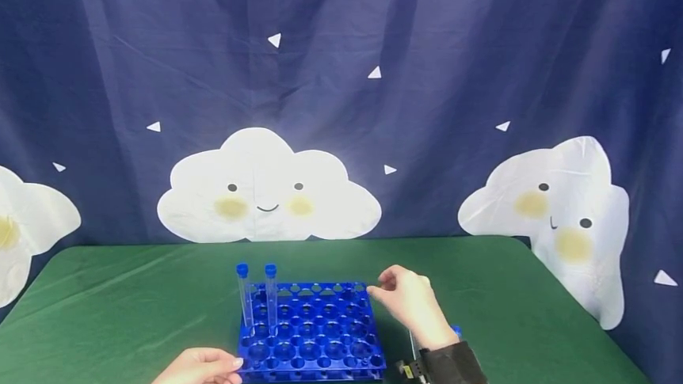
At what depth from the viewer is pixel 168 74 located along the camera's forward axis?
58.2cm

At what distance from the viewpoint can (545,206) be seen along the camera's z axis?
0.813m

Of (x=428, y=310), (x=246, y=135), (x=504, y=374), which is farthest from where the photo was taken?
(x=246, y=135)

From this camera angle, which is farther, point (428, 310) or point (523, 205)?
point (523, 205)

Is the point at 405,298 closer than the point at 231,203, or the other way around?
the point at 405,298

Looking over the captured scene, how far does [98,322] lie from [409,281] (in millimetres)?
511

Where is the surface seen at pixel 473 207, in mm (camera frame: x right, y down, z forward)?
(273, 37, 823)

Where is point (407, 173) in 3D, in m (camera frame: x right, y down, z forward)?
(0.127, -0.040, 0.756)

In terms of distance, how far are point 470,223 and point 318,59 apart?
500 millimetres

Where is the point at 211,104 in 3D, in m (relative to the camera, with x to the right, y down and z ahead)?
(-0.222, -0.168, 0.623)

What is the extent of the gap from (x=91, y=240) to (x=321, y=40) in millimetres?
643

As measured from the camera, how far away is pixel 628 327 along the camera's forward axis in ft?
1.982

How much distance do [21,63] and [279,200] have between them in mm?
495

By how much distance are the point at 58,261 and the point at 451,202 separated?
81.7 centimetres

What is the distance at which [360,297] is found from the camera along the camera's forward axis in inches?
24.29

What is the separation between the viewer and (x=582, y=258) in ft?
2.370

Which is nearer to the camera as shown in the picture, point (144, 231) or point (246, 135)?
point (246, 135)

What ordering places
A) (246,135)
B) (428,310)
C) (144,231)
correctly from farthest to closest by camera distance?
(144,231)
(246,135)
(428,310)

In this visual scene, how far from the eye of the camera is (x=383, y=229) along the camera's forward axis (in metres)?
0.824

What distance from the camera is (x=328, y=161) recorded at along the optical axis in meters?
0.721

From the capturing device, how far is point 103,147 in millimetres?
624

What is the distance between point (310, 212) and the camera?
77.2 cm

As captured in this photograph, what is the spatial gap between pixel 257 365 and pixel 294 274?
0.716 feet
